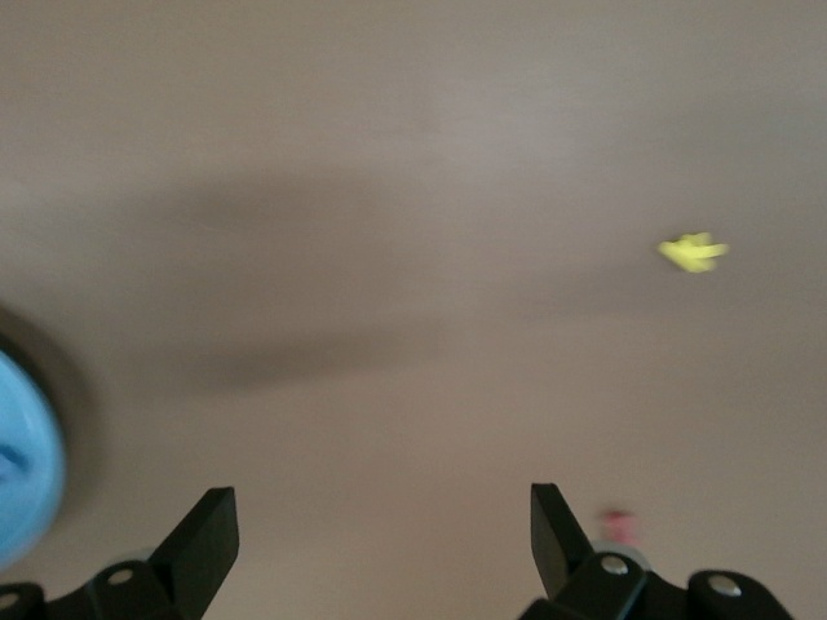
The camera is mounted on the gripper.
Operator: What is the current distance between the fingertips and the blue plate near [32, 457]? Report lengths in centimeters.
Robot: about 31 cm
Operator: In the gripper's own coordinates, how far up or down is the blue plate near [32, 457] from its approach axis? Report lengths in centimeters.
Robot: down by 6 cm
